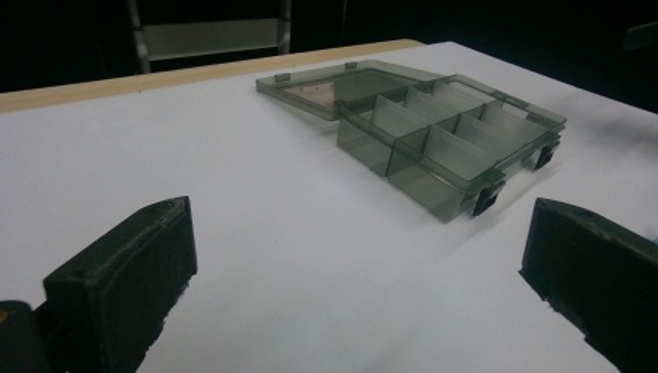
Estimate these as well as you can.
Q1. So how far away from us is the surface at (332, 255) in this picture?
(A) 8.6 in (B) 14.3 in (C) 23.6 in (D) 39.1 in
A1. A

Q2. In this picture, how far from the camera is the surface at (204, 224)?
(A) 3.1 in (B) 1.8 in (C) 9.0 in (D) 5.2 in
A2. C

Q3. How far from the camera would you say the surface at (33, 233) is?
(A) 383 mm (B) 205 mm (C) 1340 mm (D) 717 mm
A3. B

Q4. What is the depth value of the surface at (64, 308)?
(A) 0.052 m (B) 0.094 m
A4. A

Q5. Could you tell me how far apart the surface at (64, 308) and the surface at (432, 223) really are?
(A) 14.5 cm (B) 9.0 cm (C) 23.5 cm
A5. C

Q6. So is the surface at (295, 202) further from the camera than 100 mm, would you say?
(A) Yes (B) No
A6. A

